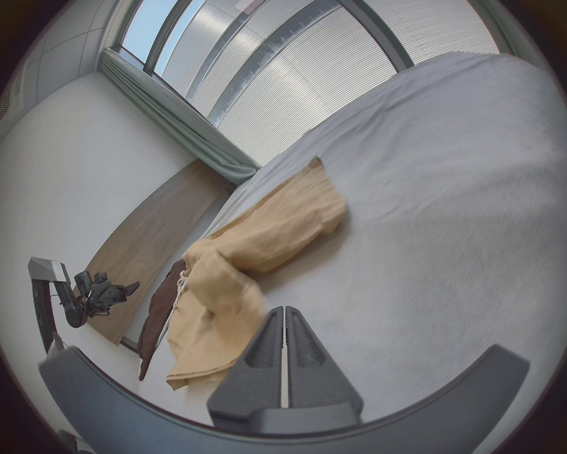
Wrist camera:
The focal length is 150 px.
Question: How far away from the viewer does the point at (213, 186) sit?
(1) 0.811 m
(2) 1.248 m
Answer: (2)

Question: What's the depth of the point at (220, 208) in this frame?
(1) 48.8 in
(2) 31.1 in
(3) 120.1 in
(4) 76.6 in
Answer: (1)

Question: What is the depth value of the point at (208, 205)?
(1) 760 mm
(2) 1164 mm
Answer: (2)

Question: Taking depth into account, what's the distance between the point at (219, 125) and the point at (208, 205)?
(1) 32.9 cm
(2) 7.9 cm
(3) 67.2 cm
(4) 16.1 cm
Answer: (3)

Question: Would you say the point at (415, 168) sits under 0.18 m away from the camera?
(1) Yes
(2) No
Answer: (1)

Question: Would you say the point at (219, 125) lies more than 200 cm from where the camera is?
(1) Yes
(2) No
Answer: (2)

